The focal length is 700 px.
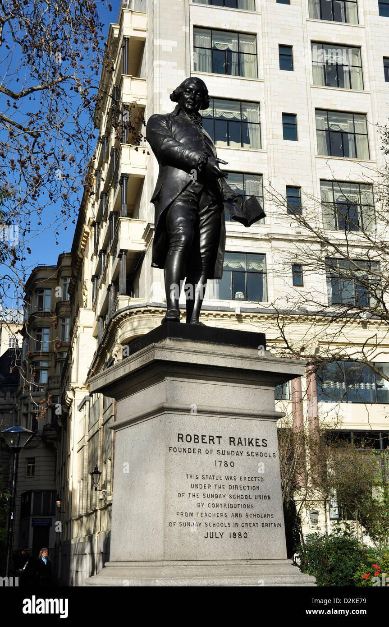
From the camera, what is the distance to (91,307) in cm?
5844

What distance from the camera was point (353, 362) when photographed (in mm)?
35906

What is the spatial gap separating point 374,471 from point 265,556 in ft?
78.6

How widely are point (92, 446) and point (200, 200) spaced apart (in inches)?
1536

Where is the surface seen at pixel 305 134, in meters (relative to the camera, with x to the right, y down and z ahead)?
(6.19, -9.94, 38.78)

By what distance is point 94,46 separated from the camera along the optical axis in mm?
12086

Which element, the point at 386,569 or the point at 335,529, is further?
the point at 335,529

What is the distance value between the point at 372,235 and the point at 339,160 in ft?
16.9

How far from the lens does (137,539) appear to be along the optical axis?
7188mm

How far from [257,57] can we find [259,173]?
7.21 meters

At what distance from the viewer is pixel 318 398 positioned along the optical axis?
117ft

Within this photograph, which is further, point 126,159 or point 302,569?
point 126,159

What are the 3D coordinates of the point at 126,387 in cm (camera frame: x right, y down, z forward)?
(-79, 86, 811)

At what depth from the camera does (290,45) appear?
40031 mm

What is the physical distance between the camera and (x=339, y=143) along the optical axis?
3944 cm

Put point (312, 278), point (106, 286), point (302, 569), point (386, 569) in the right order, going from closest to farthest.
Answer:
1. point (386, 569)
2. point (302, 569)
3. point (312, 278)
4. point (106, 286)

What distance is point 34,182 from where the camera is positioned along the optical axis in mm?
11352

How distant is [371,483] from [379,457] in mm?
1644

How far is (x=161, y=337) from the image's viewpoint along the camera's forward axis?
7688 millimetres

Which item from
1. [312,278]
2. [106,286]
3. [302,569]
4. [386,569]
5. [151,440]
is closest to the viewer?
[151,440]

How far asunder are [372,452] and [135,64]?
87.9 ft

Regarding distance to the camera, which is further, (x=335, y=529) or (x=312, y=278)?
(x=312, y=278)

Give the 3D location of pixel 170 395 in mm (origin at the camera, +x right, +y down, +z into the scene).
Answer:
(-251, 850, 7199)
